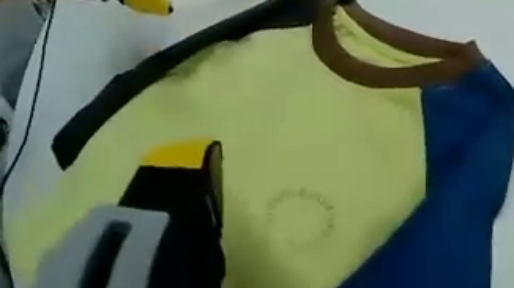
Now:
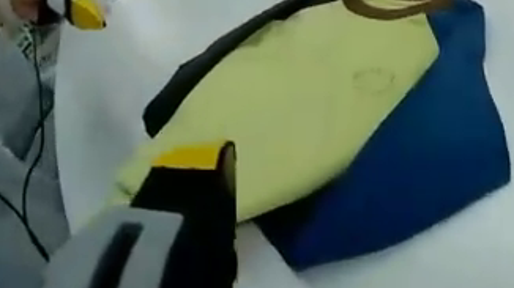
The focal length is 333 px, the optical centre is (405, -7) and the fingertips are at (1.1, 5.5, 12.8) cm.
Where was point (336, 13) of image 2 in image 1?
[295, 51]
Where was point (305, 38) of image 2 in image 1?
[246, 83]
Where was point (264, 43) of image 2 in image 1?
[197, 75]
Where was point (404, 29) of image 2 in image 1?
[379, 109]
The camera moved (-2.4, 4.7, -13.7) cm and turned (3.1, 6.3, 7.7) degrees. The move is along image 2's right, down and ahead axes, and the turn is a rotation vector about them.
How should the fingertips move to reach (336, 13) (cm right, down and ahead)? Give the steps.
In image 1: (295, 51)
Lens distortion: small
Corrected for the turn = (295, 51) rotated by (-3.1, -6.3, -7.7) degrees = (262, 90)
Parallax in y = 90 - 13 = 77 px
Pixels from centre = 90 - (-7) = 97 px
Depth = (focal length · move down - pixels from centre · move ahead) / parallax = (333 · 4.7 - 97 · (-13.7)) / 77 = (1565.1 - (-1328.9)) / 77 = 2894 / 77 = 37.6 cm
Right of the camera = (x - centre x) · depth / focal length = (336 - 405) · 37.6 / 333 = -7.8 cm
Down from the camera = (y - centre y) · depth / focal length = (13 - (-7)) · 37.6 / 333 = 2.3 cm
Offset = (right, down, depth) - fingertips = (-7.8, 2.3, 37.6) - (1.1, 5.5, 12.8) = (-8.9, -3.2, 24.8) cm
Between the fingers? no
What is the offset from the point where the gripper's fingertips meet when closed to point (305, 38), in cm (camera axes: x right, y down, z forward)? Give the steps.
In image 1: (246, 83)
Lens distortion: too large to triangulate
Depth ≈ 33.2 cm
Right of the camera ≈ -10.4 cm
Down from the camera ≈ 4.7 cm
Offset = (right, down, depth) - fingertips = (-10.4, 4.7, 33.2) - (1.1, 5.5, 12.8) = (-11.5, -0.8, 20.4) cm
Between the fingers? no
